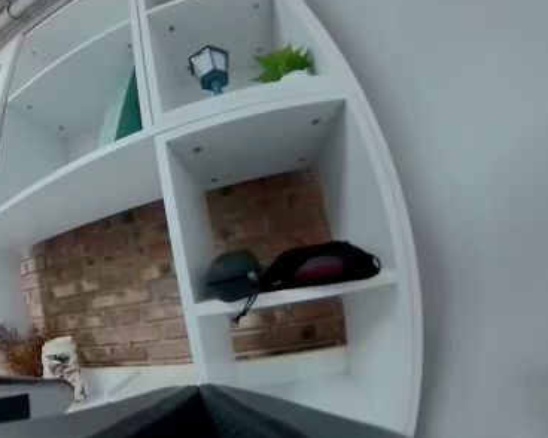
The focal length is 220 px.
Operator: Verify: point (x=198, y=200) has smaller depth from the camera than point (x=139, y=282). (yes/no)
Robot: Yes.
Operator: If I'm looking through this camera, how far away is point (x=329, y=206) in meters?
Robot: That's 0.48 m.
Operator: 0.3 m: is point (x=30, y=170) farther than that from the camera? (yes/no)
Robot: Yes.
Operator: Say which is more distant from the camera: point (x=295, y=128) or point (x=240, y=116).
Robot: Point (x=295, y=128), it's more distant.
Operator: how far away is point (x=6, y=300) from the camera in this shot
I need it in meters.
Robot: Depth: 0.34 m.
